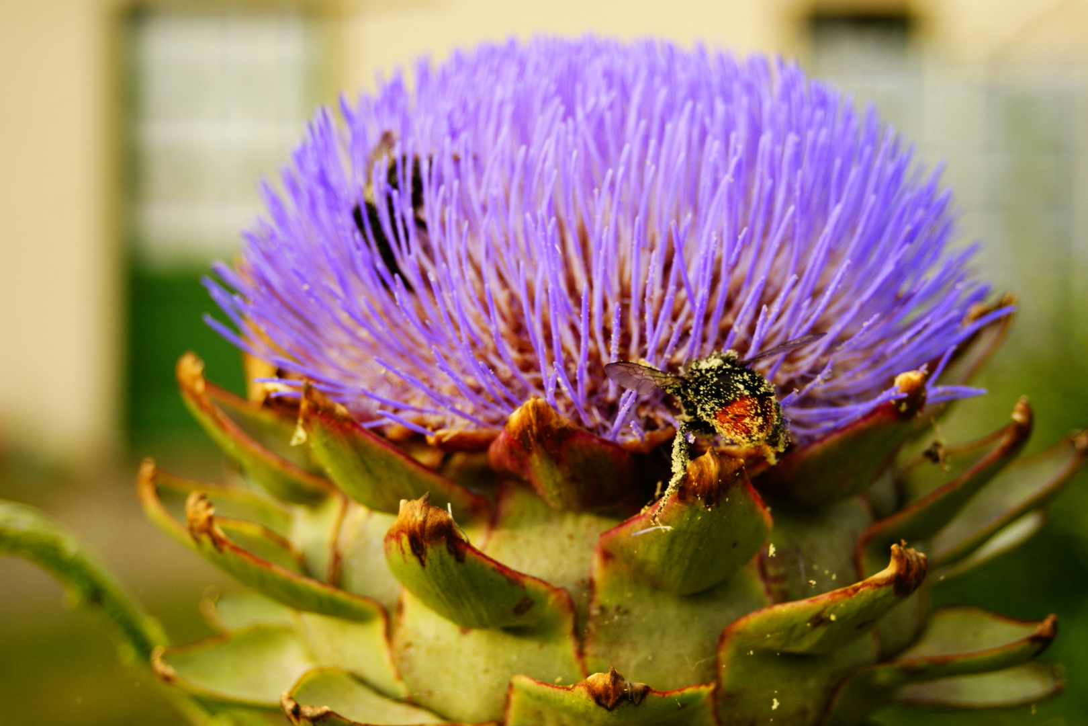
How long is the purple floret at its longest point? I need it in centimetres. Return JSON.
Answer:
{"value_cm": 9.0}
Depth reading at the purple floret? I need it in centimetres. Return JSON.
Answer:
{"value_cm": 18.2}
